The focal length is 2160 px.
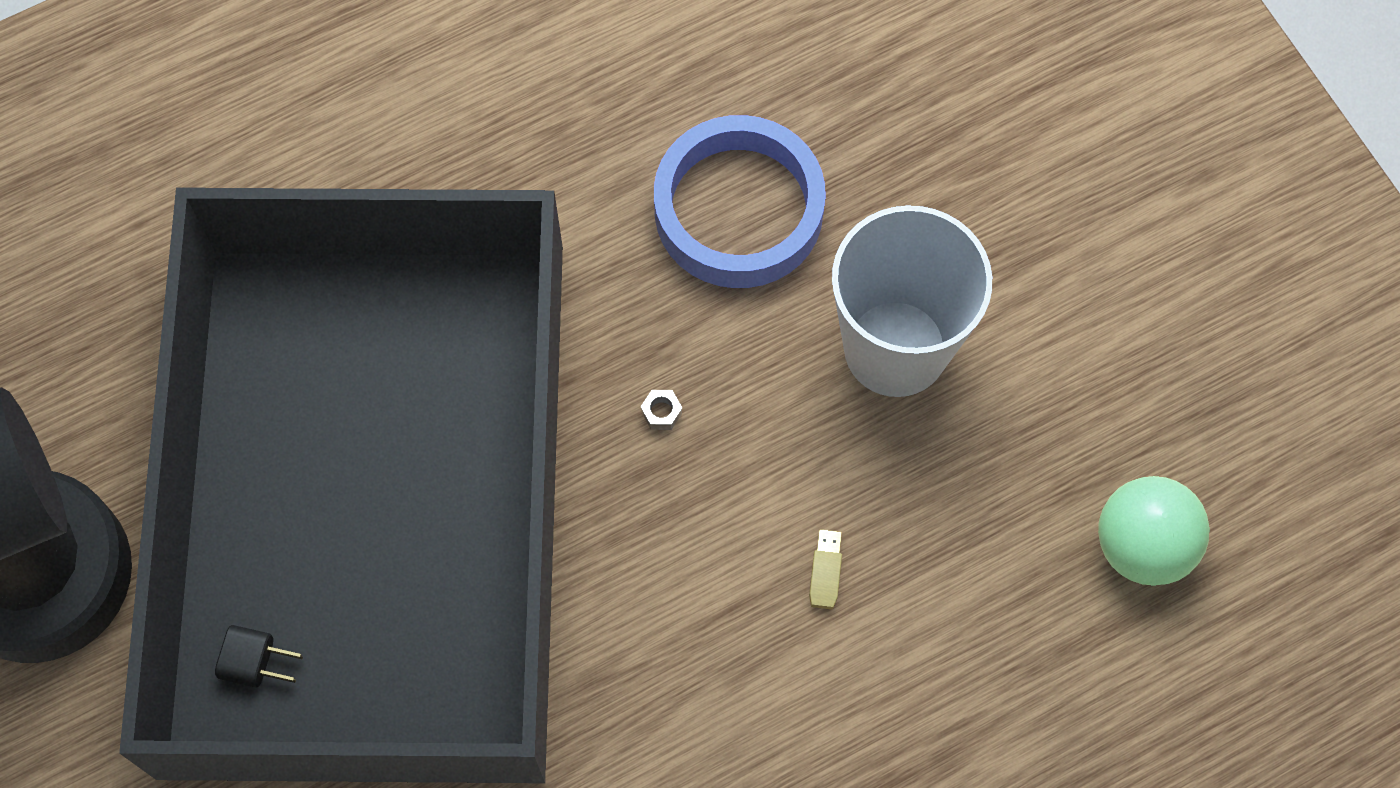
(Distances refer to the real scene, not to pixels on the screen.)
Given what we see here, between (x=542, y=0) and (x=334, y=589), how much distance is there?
0.37 metres

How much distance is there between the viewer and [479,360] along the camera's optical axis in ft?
3.88

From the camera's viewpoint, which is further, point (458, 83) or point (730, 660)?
point (458, 83)

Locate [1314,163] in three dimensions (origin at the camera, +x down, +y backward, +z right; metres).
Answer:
(-0.131, -1.227, 0.350)

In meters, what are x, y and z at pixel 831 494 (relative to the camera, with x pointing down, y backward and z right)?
(0.054, -1.160, 0.071)

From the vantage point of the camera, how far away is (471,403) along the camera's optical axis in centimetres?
117.5

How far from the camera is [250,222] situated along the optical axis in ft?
3.83

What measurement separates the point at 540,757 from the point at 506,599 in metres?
0.10

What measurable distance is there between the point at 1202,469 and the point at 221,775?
21.30 inches

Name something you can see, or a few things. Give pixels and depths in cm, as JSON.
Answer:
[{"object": "ball", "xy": [1153, 530], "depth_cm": 109.6}, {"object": "cup", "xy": [908, 296], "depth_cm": 118.6}]

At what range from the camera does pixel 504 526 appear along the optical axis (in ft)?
3.78

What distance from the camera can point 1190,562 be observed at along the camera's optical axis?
1.10m

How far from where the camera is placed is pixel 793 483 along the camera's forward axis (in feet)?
3.81

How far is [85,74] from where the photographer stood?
124.7 centimetres

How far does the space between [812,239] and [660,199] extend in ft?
0.28

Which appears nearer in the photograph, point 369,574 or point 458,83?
point 369,574

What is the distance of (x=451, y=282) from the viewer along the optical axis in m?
1.20
